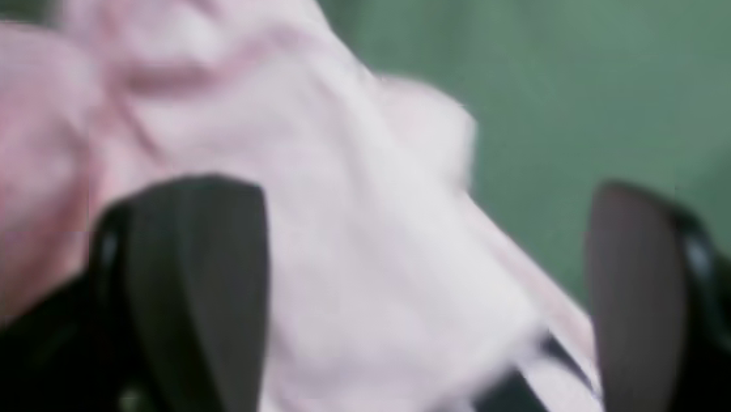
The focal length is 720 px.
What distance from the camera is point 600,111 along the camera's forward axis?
25.2 centimetres

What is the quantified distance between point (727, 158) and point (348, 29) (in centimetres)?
14.1

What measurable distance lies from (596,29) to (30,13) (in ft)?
0.651

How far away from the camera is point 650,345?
0.083 meters

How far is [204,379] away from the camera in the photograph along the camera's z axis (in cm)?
8.6

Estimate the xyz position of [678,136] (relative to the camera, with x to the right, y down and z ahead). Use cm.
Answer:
(11.0, -2.4, 24.7)

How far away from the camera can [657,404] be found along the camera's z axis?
80 mm

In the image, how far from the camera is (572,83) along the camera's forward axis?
10.03 inches

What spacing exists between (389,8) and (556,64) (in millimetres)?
63

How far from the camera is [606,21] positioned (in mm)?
259

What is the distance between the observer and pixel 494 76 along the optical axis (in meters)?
0.256

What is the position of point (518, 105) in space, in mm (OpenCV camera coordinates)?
(54, -35, 254)

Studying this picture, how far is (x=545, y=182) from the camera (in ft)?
0.811

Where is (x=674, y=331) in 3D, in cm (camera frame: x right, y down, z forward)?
(3.5, 1.4, 7.7)

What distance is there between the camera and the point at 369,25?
262 mm
